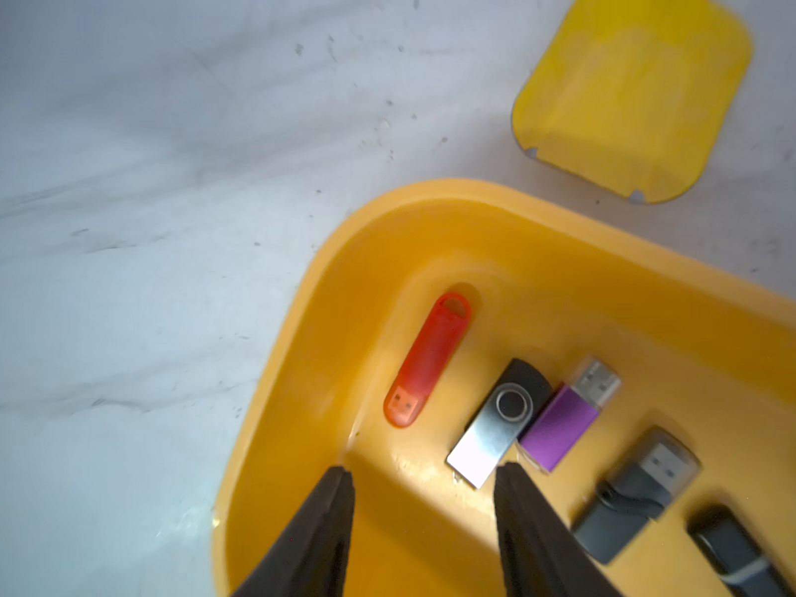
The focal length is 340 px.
How much lateral travel brings the tool tip in line with the usb flash drive located at 580,401?
Answer:
6.2 cm right or so.
how do i move the hand so it points straight at the red flash drive located at 447,322, left/right and up/down
Answer:
1.1 cm right and 1.1 cm up in the tool frame.
Along the viewing direction, how far away is the usb flash drive located at 580,401?
Answer:
Roughly 13.2 cm.
Advance the TCP 4.6 cm along its approach direction: would it remain short of the red flash drive located at 447,322? Answer yes or no.
Answer:
yes
